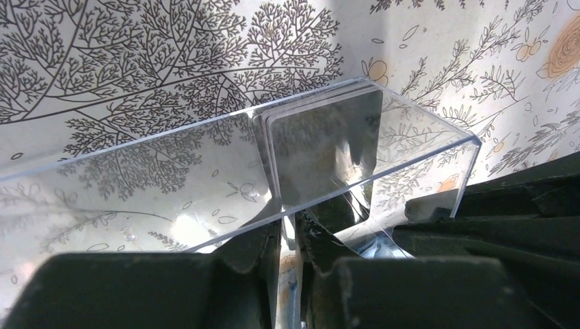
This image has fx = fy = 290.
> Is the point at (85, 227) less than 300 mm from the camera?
Yes.
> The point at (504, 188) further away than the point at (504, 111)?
No.
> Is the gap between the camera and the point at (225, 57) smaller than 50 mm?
No.
